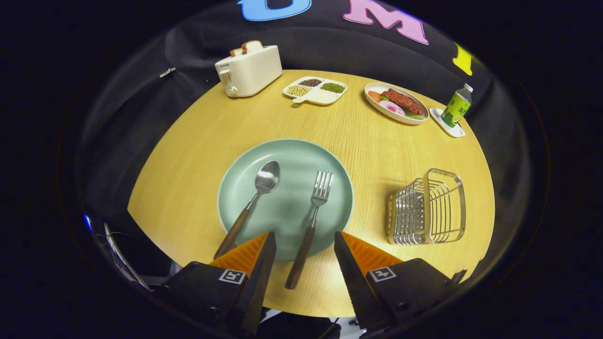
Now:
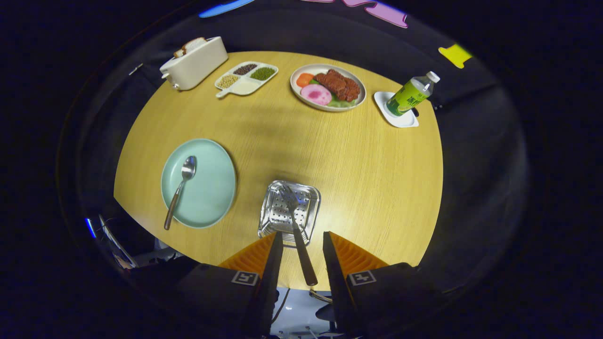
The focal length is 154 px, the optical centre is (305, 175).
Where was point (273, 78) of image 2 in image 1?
[346, 92]
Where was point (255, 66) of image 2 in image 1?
[320, 81]
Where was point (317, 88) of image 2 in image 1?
[390, 104]
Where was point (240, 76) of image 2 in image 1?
[310, 88]
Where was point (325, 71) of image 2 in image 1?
[386, 90]
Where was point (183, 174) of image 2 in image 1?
[258, 183]
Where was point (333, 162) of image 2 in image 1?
[429, 168]
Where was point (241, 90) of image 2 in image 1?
[319, 99]
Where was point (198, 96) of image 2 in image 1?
[263, 103]
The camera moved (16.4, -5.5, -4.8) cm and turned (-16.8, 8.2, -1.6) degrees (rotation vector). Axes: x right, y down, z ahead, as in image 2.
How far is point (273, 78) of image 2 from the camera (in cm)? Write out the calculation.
Same point in image 1: (346, 92)
Lens distortion: too large to triangulate
Estimated depth ≈ 35.0 cm
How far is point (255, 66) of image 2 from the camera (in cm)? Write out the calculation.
Same point in image 1: (320, 81)
Lens distortion: too large to triangulate
Estimated depth ≈ 33.5 cm
